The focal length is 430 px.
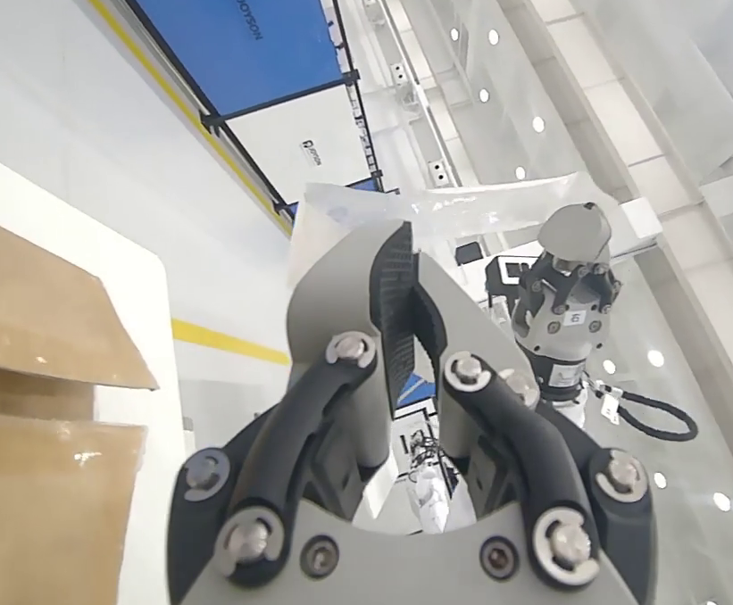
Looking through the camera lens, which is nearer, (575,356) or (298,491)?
(298,491)

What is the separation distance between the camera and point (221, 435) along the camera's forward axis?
202.9 centimetres

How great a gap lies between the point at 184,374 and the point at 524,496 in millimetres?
2002

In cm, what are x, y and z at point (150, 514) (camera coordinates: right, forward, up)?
(-27.2, 58.4, -26.7)

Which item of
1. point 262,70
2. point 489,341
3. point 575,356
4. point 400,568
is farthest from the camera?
point 262,70

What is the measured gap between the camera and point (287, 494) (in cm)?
7.1

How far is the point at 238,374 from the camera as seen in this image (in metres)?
2.410

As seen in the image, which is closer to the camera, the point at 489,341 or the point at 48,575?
the point at 489,341

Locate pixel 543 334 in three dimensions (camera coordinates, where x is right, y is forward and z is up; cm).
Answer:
(13.8, 32.5, -2.5)

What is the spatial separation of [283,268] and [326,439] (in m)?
3.908

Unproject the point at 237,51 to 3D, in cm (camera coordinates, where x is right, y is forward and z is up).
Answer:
(-79.4, 249.9, 152.2)

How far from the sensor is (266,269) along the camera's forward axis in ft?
11.273

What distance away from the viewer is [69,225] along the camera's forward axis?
1.893 ft

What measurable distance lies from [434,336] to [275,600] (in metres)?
0.063

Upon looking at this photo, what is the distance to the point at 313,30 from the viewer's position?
8.056ft

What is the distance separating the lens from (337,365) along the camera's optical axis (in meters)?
0.091

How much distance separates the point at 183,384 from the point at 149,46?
1935 mm

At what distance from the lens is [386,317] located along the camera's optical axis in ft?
0.363

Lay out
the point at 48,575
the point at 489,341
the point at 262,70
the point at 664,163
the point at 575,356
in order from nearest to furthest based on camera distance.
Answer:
the point at 489,341, the point at 48,575, the point at 575,356, the point at 262,70, the point at 664,163

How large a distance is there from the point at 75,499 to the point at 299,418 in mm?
255

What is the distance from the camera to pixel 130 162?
1.930m
